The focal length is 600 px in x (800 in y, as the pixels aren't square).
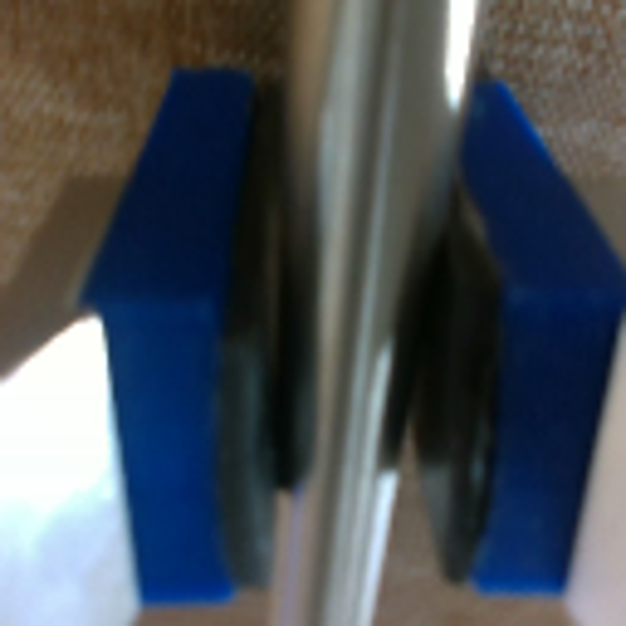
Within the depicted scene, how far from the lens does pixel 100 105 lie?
0.091 m

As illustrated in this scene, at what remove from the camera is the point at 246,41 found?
0.087 metres

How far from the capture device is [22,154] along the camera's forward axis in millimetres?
94

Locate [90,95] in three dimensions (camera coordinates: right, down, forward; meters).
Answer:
(-0.033, -0.024, 0.090)

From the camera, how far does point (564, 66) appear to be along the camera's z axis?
9.2cm

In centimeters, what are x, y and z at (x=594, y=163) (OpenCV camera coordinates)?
(4.5, -1.8, 9.7)

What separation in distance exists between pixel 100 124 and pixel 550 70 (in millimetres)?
68

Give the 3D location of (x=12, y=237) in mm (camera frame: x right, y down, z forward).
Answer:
(-49, -9, 99)

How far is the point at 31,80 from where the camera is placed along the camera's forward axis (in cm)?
9.0

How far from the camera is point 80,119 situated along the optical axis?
0.301ft

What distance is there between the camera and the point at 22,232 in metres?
0.099

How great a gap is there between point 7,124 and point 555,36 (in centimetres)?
8.3

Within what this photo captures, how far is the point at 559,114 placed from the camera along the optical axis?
0.094 metres

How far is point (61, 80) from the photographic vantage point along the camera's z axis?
9.0cm
